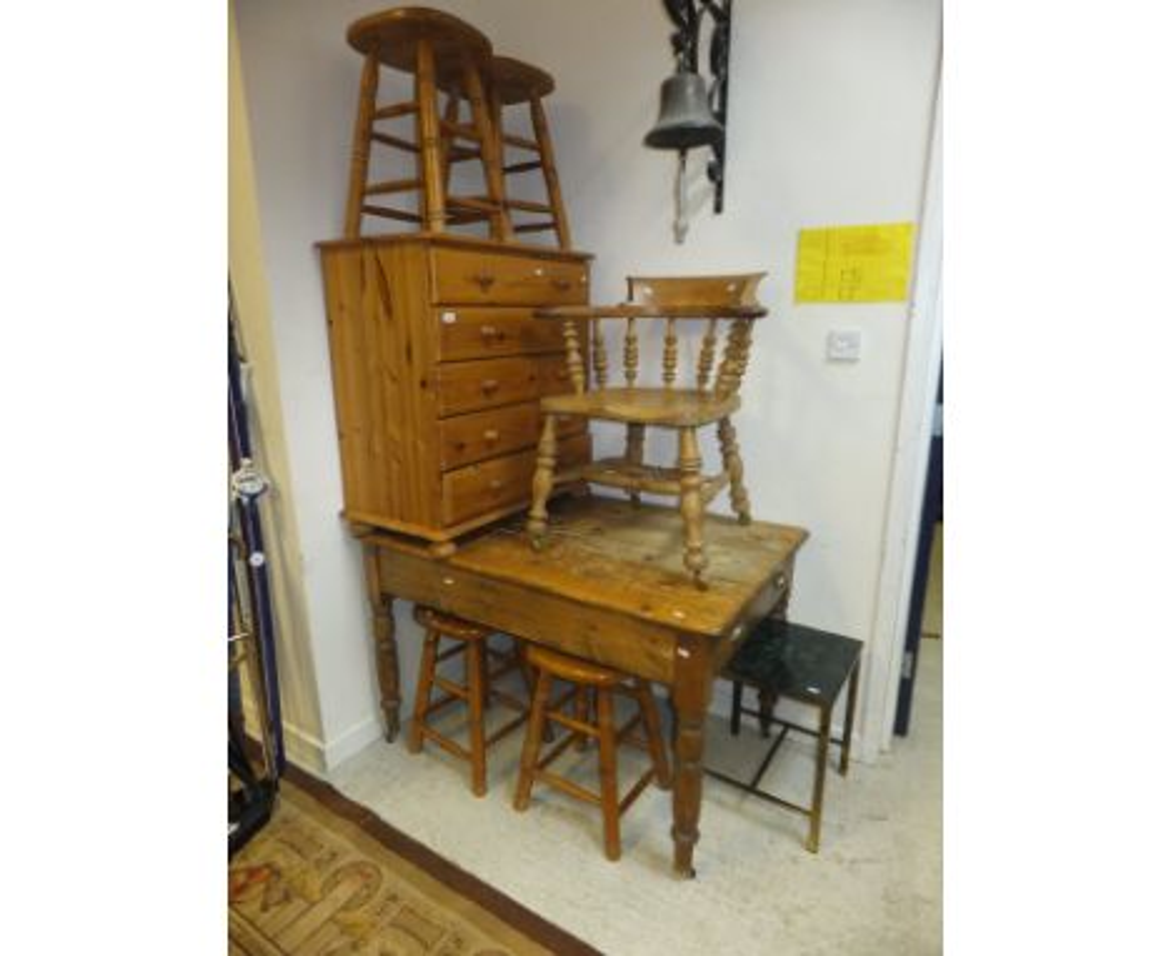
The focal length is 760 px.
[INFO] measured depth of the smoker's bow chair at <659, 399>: 2.0 m
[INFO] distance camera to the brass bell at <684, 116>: 1.7 m
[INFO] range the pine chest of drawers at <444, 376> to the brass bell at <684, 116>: 0.8 m
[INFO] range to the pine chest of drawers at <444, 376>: 1.9 m
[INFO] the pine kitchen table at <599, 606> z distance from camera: 1.7 m
